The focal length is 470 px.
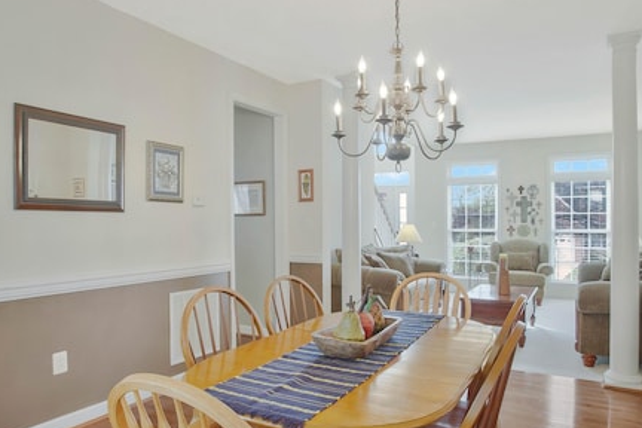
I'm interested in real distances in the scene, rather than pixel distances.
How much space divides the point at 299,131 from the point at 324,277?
1.44 meters

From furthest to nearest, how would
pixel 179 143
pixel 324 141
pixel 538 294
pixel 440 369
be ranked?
pixel 538 294 → pixel 324 141 → pixel 179 143 → pixel 440 369

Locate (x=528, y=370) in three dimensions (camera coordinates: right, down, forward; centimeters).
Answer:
(169, 128, 380)

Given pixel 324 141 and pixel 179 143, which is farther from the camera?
pixel 324 141

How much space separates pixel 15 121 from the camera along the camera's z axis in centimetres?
248

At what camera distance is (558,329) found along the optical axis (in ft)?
17.5

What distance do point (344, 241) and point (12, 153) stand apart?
8.94 feet

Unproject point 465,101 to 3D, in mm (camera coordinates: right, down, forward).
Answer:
(1677, -1295, 5505)

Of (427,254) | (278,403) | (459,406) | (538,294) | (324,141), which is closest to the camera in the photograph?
(278,403)

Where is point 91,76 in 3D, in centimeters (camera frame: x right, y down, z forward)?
(-141, -84, 288)

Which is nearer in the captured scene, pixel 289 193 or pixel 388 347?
pixel 388 347

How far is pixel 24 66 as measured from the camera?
253cm

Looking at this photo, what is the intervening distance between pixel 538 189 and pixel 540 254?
116 centimetres

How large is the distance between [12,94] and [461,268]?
7.52 metres

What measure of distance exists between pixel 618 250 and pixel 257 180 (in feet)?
10.5

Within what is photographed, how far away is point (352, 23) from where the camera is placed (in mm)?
3281

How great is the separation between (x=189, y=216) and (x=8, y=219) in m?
1.29

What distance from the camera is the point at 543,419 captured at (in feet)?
9.32

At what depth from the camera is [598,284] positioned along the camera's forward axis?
3921 mm

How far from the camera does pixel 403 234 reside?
694cm

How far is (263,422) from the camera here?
3.95 ft

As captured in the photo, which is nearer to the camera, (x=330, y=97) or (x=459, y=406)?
(x=459, y=406)

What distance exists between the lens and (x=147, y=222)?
3.22m
